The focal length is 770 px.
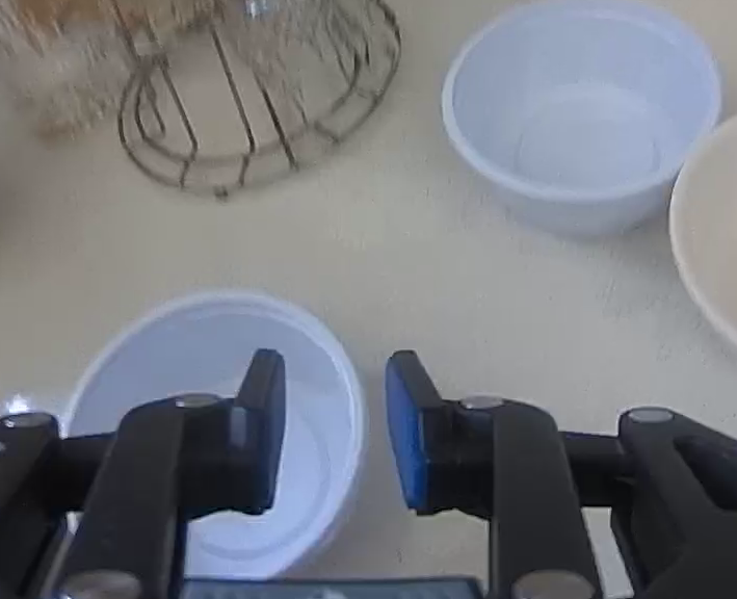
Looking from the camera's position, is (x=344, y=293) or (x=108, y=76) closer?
(x=344, y=293)

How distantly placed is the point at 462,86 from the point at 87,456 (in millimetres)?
265

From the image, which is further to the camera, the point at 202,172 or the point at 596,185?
the point at 202,172

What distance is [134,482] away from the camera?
3.08 inches

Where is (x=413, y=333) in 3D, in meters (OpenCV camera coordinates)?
(0.018, 0.014, 0.313)

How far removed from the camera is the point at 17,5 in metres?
0.367

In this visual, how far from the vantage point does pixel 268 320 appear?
0.286 metres

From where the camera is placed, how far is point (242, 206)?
1.217 ft

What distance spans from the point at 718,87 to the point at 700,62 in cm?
2.2

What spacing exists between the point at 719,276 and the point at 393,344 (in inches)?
5.25

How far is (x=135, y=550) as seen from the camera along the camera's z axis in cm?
6.5

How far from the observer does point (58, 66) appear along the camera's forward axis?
1.298 feet

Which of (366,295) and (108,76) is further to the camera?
(108,76)

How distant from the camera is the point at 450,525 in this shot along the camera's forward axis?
26.8 cm

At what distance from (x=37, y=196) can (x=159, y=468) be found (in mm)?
382

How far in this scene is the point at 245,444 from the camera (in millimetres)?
97

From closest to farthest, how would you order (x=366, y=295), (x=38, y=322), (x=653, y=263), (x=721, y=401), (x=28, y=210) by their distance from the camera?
(x=721, y=401)
(x=653, y=263)
(x=366, y=295)
(x=38, y=322)
(x=28, y=210)

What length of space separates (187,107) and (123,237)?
0.290 ft

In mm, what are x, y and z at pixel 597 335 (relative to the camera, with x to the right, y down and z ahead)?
(89, 16, 291)

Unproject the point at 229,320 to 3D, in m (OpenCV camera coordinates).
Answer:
(-0.053, 0.009, 0.290)

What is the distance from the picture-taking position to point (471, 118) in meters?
0.321

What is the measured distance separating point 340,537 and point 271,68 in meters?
0.203

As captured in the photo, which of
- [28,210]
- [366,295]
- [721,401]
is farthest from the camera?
[28,210]
